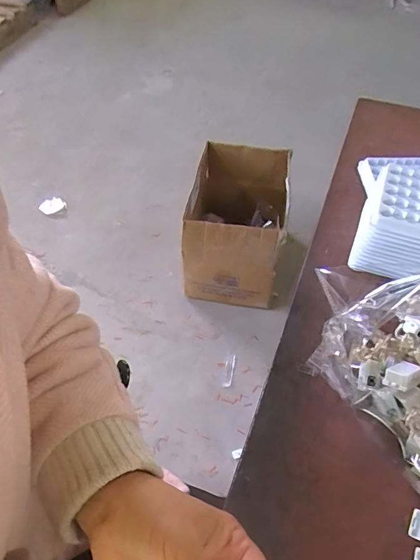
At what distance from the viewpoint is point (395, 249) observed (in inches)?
16.10

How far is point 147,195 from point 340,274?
55.34 inches

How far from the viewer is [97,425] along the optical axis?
287 mm

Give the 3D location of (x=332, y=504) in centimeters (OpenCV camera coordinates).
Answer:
(9.3, 17.0, 29.9)

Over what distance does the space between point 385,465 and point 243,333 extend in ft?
3.059

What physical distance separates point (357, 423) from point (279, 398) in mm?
67

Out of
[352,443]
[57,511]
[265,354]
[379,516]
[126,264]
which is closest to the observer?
[57,511]

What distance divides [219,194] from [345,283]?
1.056 meters

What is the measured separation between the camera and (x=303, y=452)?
32.4cm

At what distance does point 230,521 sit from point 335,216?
37.3 centimetres

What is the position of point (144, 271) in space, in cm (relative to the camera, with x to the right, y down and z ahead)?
(-21.5, -2.6, 138.3)

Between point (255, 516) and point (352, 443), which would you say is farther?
point (352, 443)

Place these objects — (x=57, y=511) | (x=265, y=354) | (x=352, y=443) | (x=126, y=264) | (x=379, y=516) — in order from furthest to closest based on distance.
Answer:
1. (x=126, y=264)
2. (x=265, y=354)
3. (x=352, y=443)
4. (x=379, y=516)
5. (x=57, y=511)

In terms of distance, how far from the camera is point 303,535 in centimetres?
28.6

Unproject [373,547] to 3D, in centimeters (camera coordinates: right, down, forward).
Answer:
(11.6, 19.0, 27.8)

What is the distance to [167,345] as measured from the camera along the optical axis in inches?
48.25

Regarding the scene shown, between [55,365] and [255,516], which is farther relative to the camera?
[55,365]

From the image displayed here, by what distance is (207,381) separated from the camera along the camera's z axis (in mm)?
1144

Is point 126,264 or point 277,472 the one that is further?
point 126,264

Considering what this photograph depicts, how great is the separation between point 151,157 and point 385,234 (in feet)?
5.451

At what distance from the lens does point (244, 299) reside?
4.143ft

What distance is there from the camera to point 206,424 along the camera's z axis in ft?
3.557

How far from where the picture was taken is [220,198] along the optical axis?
1.452 metres
